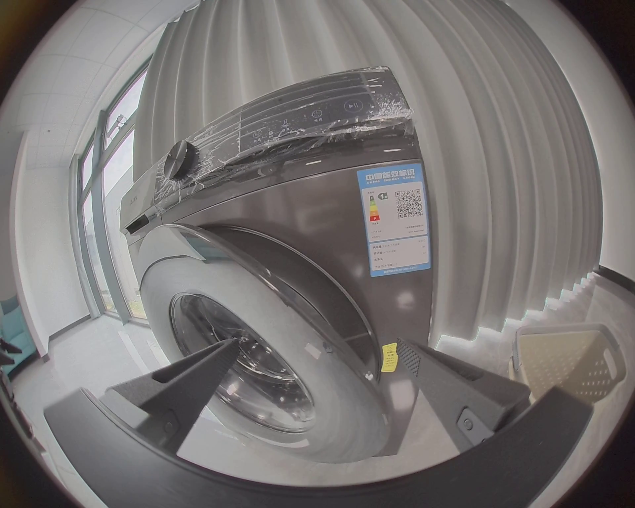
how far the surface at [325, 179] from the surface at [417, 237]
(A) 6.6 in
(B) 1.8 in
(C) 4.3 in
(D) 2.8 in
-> (C)
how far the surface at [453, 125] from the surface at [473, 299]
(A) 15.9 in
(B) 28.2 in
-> (B)
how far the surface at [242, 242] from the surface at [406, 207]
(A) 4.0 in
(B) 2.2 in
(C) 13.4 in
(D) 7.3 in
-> (D)
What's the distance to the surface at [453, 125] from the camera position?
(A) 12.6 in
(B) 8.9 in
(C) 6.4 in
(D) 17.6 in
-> (D)
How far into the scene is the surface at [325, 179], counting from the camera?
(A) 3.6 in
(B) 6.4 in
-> (B)
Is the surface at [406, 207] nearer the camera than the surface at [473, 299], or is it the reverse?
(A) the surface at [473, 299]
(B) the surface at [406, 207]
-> (B)
